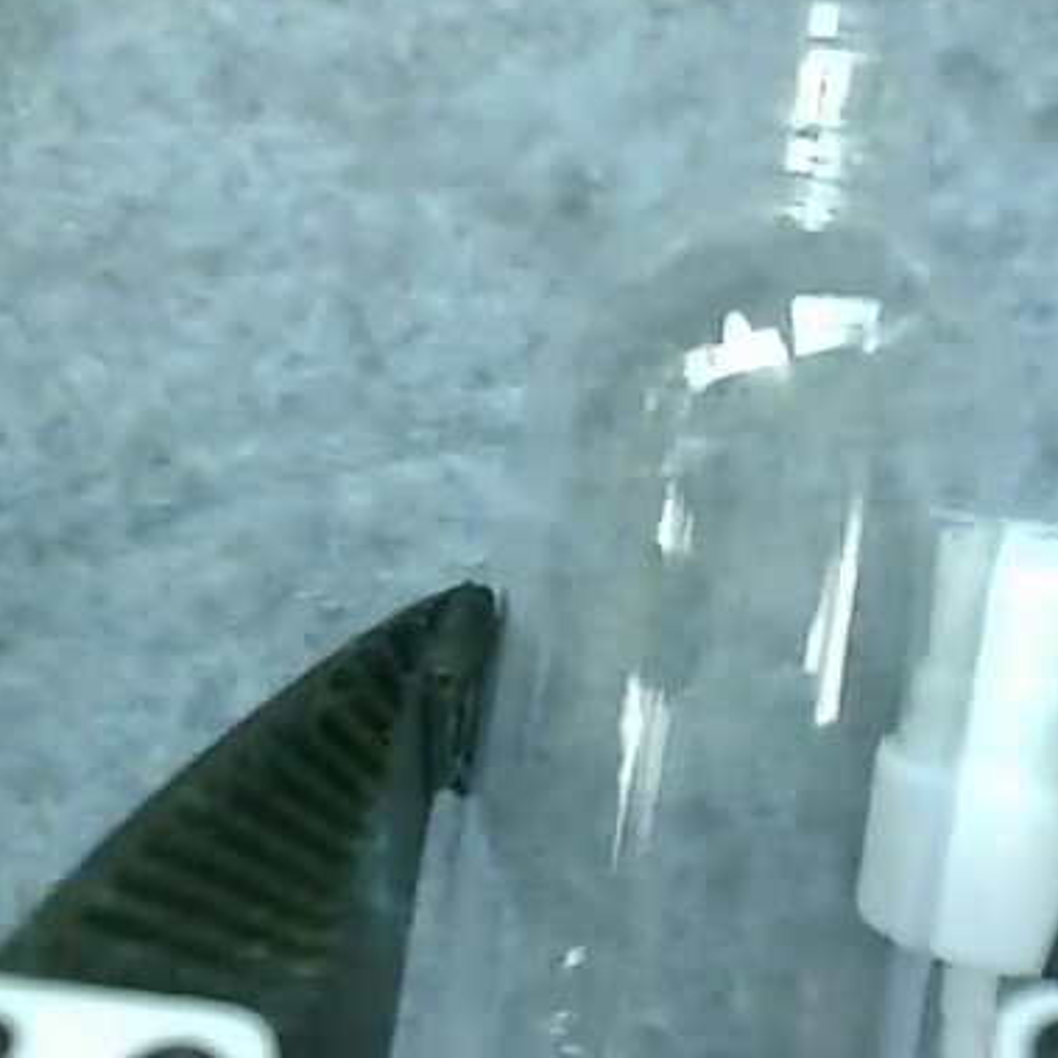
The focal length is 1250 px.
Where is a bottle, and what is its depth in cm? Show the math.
Location: (780, 389)
Edges: (553, 514), (920, 588)
Apparent span = √((920 - 553)² + (588 - 514)²) = 374 px
Physical span ≈ 3.9 cm
Depth = focal length · physical span / apparent span = 1250 · 3.9 / 374 = 13.0 cm
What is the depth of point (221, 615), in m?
0.130
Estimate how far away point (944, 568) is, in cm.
12.9
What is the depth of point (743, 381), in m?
0.130
